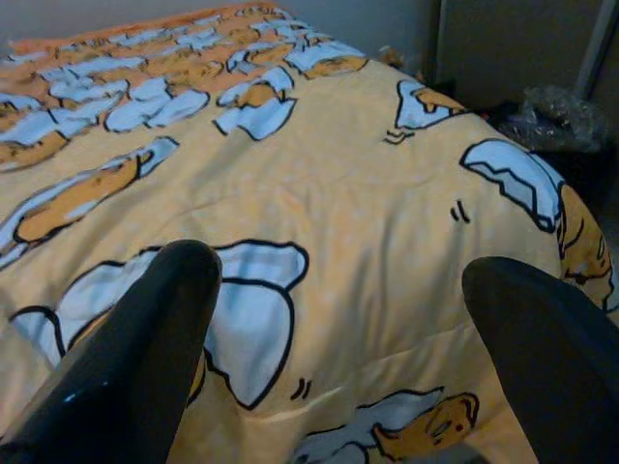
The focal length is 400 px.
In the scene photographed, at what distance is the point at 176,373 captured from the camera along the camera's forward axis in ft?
0.248

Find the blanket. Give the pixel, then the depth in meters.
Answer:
(338, 222), 0.375 meters

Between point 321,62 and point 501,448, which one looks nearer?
point 501,448

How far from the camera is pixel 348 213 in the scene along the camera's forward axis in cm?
38.1

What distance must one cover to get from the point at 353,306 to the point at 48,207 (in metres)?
0.352

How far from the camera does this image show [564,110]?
3.351 ft

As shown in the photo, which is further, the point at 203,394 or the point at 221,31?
the point at 221,31

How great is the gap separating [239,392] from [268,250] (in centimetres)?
12.3

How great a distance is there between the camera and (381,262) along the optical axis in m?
0.354

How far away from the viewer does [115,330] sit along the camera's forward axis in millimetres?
65

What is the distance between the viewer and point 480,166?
41.0 centimetres

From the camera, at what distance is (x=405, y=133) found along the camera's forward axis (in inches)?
18.47

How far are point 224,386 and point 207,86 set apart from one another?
54.1 cm

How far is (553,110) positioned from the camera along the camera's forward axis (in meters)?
1.035

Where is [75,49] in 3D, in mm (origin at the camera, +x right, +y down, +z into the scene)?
(-660, -511, 1085)

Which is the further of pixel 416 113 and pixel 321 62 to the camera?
pixel 321 62

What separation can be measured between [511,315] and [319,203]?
313mm

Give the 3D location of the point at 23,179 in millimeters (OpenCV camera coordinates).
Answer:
(-372, -69, 502)
